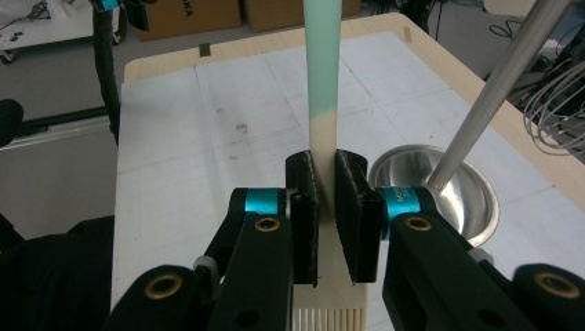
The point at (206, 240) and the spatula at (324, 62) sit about 27.7cm from each other.
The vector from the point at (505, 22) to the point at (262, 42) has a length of 200.4cm.
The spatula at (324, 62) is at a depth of 8.6cm.
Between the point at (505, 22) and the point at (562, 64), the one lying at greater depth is the point at (505, 22).
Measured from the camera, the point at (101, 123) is 128.9cm away.
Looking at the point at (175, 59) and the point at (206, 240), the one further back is the point at (175, 59).
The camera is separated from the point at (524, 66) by 20.9cm.
